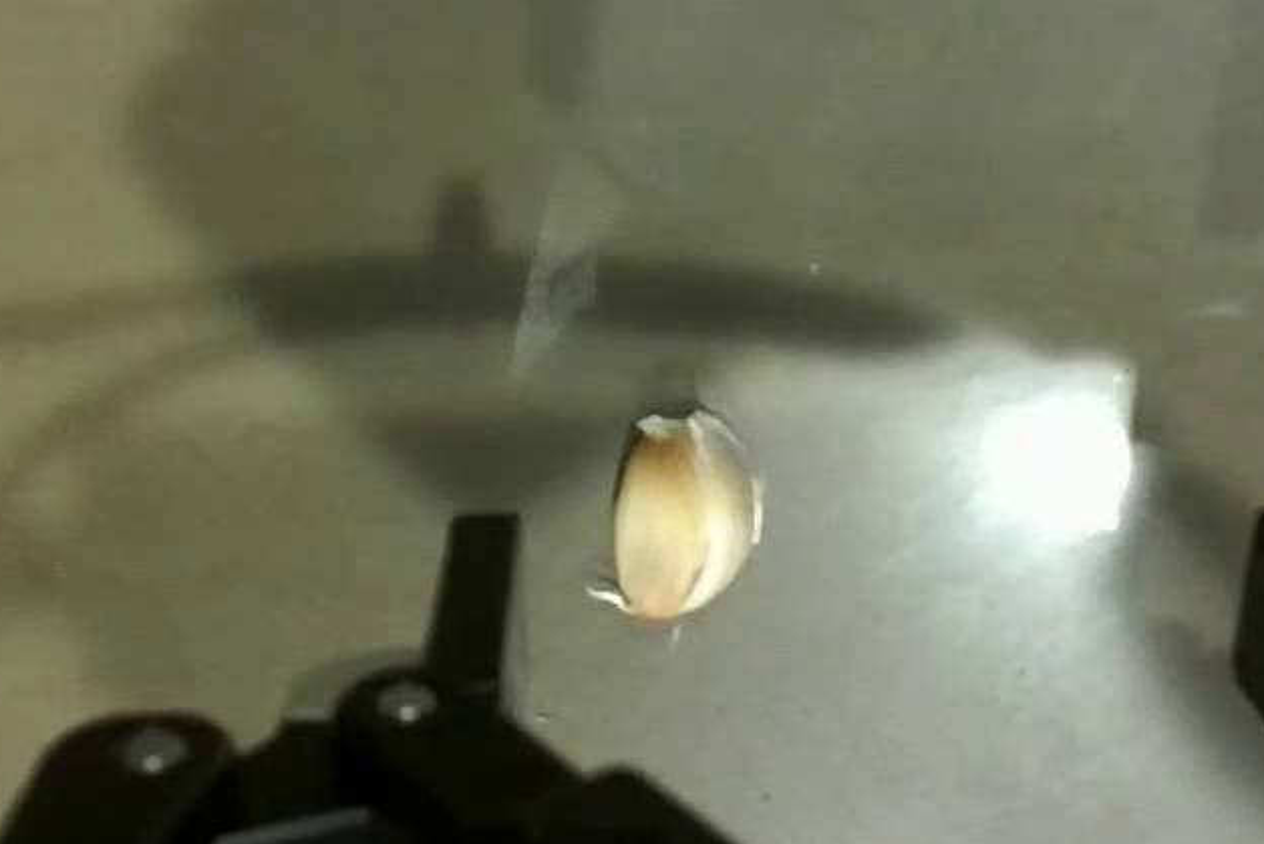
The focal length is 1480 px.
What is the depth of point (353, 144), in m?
0.208
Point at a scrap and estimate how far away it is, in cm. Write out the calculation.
Pixel: (687, 514)
Opposite edges: (665, 623), (707, 409)
Size in pixels = sqrt((707 - 665)**2 + (623 - 409)**2) = 218 px
Physical size ~ 3.2 cm
Depth = focal length * physical size / size in pixels = 1480 * 3.2 / 218 = 21.7 cm
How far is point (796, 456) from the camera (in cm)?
21.1
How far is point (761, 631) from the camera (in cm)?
22.0
